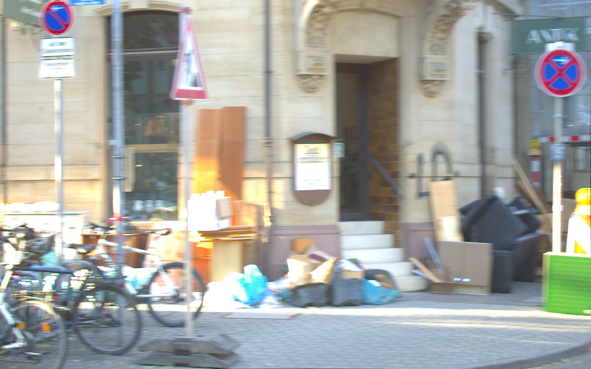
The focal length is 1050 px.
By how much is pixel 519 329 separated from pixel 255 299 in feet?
10.7

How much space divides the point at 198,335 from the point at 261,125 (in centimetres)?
409

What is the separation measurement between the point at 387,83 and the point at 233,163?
285cm

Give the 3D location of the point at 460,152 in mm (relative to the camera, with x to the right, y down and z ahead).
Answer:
(2383, -405, 15112)

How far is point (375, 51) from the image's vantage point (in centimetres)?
1471

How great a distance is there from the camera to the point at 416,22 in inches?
585

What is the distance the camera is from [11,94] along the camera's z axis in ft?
49.2

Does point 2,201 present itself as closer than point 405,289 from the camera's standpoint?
No

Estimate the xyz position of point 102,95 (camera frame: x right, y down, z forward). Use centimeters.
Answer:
(-265, -117, 1461)

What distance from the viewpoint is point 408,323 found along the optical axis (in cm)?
1141

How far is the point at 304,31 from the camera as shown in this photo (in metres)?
14.0

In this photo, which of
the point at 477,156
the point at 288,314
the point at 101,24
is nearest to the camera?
the point at 288,314

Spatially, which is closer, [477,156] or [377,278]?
[377,278]

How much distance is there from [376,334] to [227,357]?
2.49 metres

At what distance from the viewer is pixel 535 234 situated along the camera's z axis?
15847 millimetres

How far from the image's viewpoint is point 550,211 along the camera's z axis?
62.5 ft

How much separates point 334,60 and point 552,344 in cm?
534

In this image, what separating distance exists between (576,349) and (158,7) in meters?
7.44

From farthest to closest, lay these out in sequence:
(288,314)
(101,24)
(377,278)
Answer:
1. (101,24)
2. (377,278)
3. (288,314)

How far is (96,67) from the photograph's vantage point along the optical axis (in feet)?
47.9

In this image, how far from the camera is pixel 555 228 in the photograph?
1634 centimetres

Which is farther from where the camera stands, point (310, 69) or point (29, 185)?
point (29, 185)

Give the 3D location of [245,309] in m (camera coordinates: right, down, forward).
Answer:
(-0.57, 1.53, 12.60)
